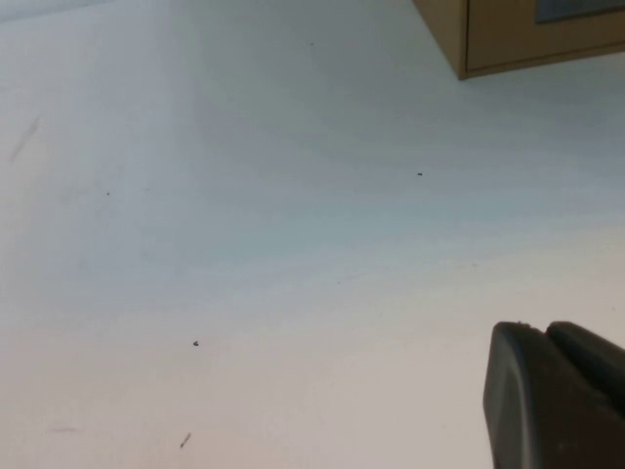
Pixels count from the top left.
Taking depth into account, what's the distance between the spot at column 245, row 261 and the spot at column 153, row 155, in mm?
Around 133 mm.
Is the spot at column 122, row 118 more remote from the camera than the spot at column 334, row 317?
Yes.
Depth of the spot at column 153, row 155 from the viewer, in mm?
Around 404 mm.
